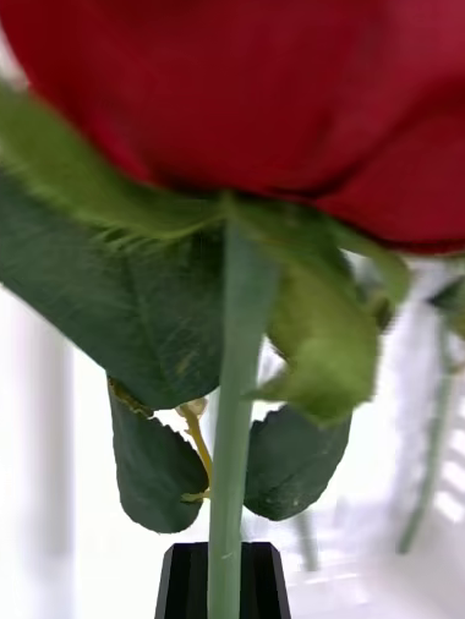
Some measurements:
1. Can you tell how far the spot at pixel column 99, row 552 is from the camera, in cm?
approximately 30.4 cm
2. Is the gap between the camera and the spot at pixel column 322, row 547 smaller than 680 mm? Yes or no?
yes
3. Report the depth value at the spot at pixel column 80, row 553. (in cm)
approximately 30.0 cm
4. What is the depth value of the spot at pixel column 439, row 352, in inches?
approximately 13.0 in
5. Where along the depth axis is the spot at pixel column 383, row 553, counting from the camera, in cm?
approximately 36.5 cm
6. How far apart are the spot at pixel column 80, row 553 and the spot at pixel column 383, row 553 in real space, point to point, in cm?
approximately 22.4 cm
